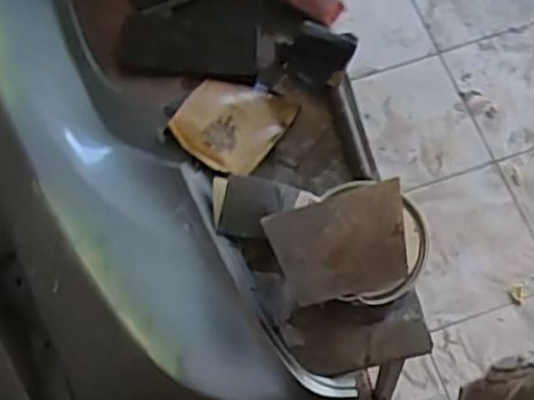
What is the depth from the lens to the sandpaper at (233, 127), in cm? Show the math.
Edge pixels: (275, 93), (214, 171)
Real span across the view ≈ 11.6 cm
Span in pixels = √((275 - 214)² + (171 - 93)²) = 99 px
Focal length ≈ 720 px
Depth = focal length × real span / span in pixels = 720 × 11.6 / 99 = 84.4 cm
